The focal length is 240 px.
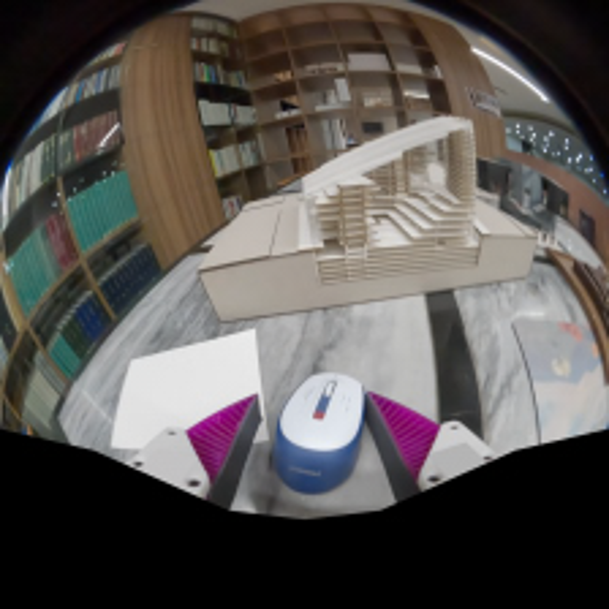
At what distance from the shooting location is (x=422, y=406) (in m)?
0.182

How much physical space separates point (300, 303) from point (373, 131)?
8619 mm

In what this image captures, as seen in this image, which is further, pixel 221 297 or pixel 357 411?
pixel 221 297

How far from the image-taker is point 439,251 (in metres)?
0.263

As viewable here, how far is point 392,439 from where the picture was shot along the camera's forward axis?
9.3 centimetres

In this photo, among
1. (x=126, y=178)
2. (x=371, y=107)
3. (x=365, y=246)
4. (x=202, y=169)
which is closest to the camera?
(x=365, y=246)

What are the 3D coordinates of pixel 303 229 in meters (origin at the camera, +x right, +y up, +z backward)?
(-0.002, 0.099, -0.307)

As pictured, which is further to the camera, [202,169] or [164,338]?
[202,169]

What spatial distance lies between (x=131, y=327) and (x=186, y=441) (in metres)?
0.382

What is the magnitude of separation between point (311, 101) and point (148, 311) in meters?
2.890

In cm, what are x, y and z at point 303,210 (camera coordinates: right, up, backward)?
(-0.3, 16.0, -38.7)

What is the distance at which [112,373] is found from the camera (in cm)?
26.6

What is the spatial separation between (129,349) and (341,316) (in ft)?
1.120

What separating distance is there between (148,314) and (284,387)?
0.327 meters

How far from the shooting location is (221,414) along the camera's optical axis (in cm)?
12.1

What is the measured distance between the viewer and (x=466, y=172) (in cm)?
20.5

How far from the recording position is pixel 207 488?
0.061 meters

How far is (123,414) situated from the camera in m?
0.205

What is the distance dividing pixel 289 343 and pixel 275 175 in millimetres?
3095

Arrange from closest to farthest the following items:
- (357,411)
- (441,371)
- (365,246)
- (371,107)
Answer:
(357,411)
(441,371)
(365,246)
(371,107)

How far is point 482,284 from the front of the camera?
29.7 cm

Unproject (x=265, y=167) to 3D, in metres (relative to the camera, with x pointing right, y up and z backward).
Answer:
(-0.470, 1.615, -2.453)

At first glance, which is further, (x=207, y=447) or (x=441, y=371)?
(x=441, y=371)
